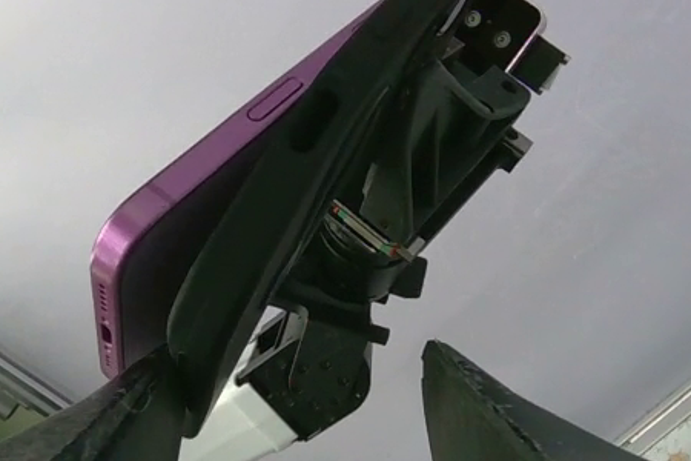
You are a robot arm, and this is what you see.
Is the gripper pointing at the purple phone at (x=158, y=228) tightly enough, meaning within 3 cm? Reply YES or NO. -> NO.
